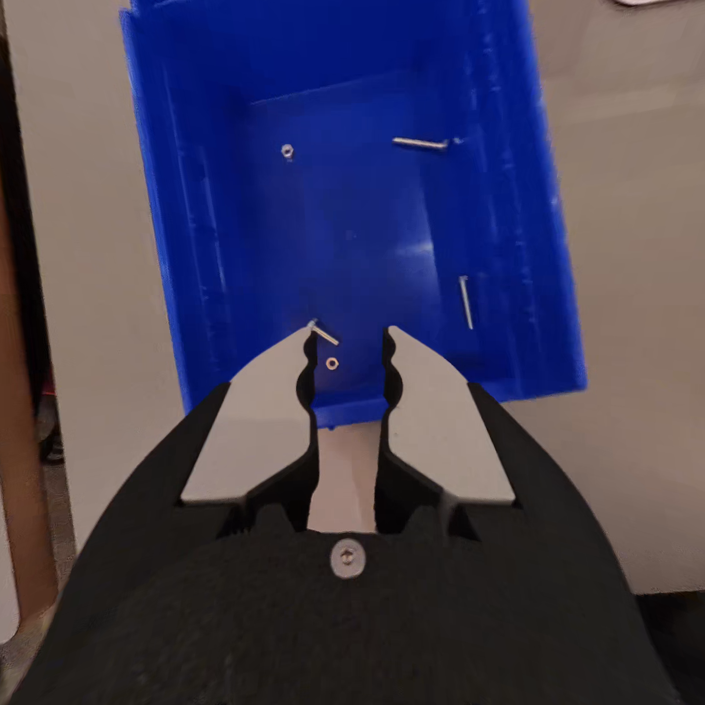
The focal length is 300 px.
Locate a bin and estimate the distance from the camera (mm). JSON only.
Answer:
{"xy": [191, 228], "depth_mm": 188}

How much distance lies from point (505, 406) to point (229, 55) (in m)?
0.352

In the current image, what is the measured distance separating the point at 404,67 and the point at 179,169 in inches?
8.23

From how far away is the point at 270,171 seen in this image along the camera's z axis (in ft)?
0.850

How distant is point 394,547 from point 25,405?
1.253ft

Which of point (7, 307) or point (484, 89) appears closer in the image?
point (484, 89)

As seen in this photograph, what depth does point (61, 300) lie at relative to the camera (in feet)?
0.897

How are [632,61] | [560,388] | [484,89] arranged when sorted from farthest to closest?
1. [632,61]
2. [484,89]
3. [560,388]

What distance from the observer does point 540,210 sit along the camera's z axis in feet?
0.524

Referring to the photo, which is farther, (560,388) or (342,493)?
(342,493)

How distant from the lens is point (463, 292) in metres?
0.245

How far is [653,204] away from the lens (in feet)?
0.801

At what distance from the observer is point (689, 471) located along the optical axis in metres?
0.246

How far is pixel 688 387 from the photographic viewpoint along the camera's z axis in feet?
0.804

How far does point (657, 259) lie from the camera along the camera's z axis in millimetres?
245

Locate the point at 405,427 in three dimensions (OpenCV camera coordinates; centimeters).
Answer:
(1.4, 2.0, 7.8)

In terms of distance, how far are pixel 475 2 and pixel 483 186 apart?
10.5 cm

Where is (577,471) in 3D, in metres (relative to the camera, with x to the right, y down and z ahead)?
(0.191, 0.101, 0.251)
